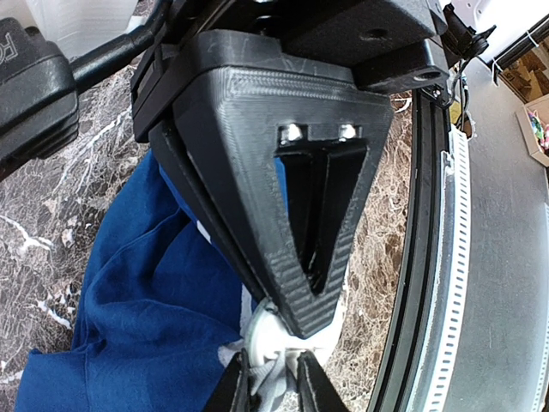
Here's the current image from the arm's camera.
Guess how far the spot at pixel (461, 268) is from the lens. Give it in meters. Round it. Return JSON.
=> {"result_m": 0.33}
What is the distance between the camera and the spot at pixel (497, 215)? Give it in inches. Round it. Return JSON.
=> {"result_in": 15}
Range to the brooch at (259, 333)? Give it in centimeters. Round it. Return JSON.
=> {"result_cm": 8}
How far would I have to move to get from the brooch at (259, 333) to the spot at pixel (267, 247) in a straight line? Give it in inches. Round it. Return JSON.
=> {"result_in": 1}
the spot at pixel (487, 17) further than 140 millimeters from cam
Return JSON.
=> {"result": true}
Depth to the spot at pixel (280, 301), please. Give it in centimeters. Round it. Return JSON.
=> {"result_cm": 8}
